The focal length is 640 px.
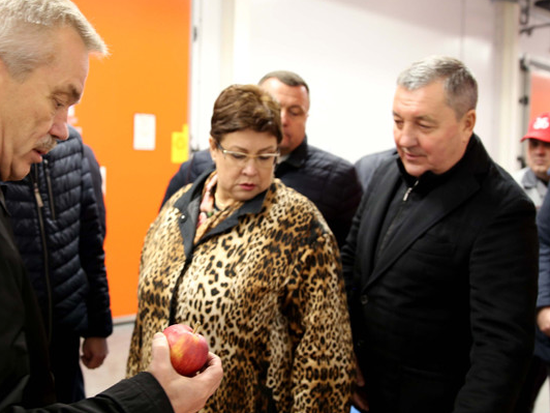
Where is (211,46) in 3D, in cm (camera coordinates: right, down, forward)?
(-53, -134, 530)

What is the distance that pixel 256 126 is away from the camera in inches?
69.3

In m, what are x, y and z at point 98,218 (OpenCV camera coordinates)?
(-0.69, 0.05, 2.45)

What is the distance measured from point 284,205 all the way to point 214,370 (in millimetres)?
778

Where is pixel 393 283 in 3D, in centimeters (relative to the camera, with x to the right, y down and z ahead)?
(32, 20, 174)

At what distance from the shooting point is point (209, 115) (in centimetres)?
533

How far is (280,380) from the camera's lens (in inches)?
67.2

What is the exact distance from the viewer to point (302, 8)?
613 cm

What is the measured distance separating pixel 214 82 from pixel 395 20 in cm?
293

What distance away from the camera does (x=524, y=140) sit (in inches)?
145

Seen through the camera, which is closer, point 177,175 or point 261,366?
point 261,366

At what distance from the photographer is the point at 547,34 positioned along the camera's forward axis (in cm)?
986

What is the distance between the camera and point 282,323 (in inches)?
67.5

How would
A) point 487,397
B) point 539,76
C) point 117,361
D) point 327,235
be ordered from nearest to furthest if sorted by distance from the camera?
point 487,397, point 327,235, point 117,361, point 539,76

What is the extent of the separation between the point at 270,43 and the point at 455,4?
3537mm

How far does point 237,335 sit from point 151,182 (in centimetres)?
347

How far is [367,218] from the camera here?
6.36 ft

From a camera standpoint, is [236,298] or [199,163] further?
[199,163]

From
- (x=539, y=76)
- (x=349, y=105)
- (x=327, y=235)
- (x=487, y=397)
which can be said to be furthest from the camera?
(x=539, y=76)

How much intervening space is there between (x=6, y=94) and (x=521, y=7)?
30.9ft

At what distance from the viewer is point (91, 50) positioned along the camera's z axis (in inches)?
40.5

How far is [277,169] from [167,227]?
110 centimetres

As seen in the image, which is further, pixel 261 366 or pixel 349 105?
pixel 349 105
